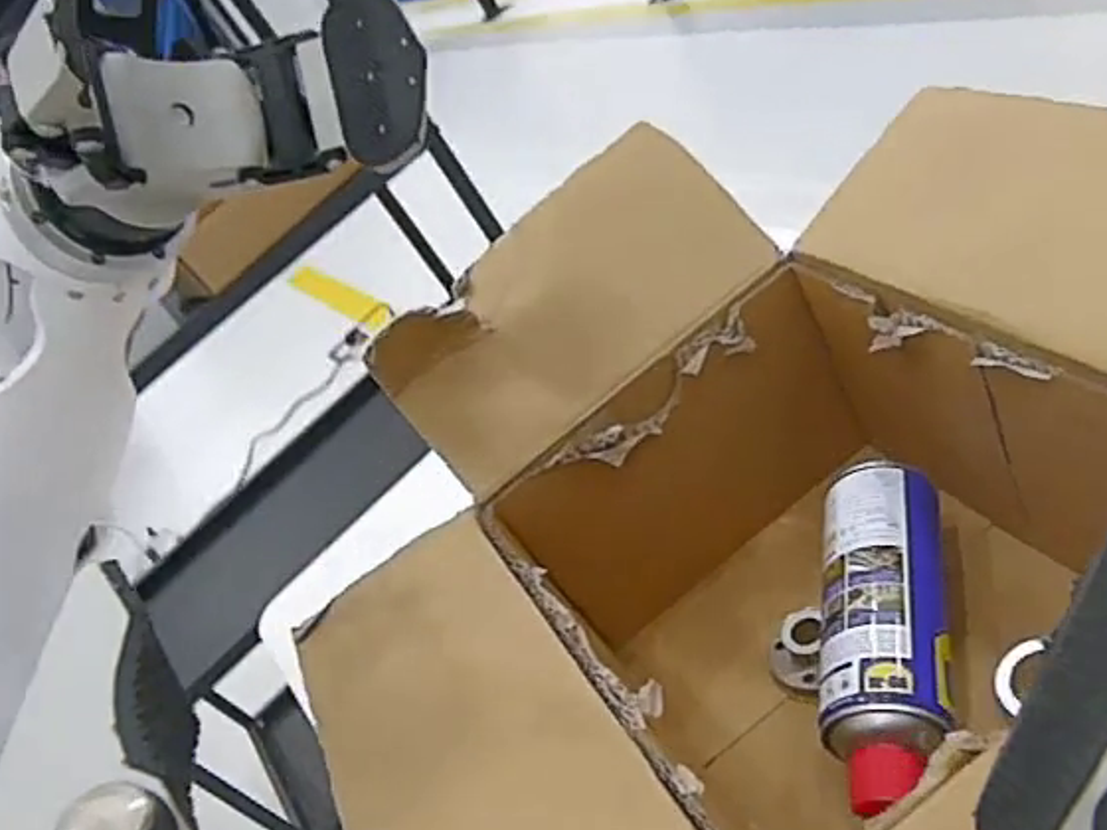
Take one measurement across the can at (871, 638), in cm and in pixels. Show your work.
True size ~ 6.4 cm
Edges: (818, 642), (951, 634)
Size in the image = sqrt((951 - 818)**2 + (642 - 634)**2) = 133 px
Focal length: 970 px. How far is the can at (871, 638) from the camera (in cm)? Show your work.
Distance from the camera = focal length * true size / size in the image = 970 * 6.4 / 133 = 46.7 cm
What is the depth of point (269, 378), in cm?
246.8
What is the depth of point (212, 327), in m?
1.03
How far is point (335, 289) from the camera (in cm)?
272.4
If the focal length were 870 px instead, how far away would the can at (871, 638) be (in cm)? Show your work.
Distance from the camera = focal length * true size / size in the image = 870 * 6.4 / 133 = 41.9 cm
